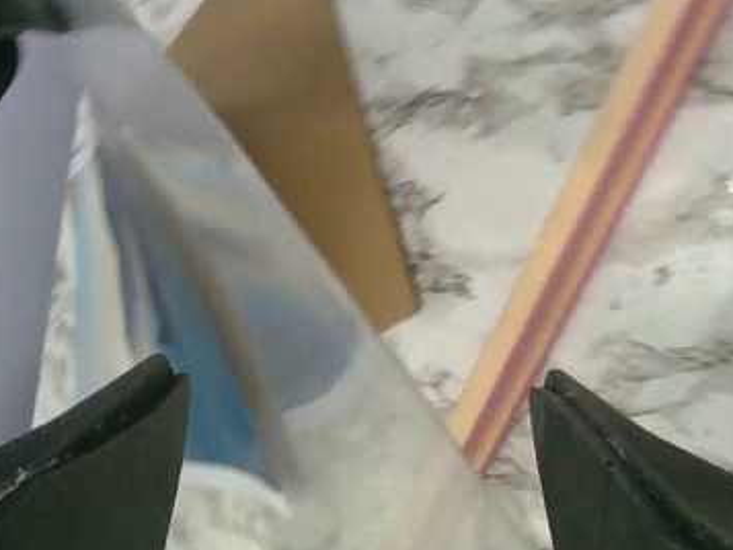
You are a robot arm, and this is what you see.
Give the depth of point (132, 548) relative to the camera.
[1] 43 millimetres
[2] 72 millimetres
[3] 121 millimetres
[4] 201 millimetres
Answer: [3] 121 millimetres
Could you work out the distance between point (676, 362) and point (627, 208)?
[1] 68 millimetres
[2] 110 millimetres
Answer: [1] 68 millimetres
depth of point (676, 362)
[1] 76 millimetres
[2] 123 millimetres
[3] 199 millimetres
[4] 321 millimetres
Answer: [4] 321 millimetres
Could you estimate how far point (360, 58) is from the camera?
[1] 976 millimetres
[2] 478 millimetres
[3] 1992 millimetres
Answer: [2] 478 millimetres
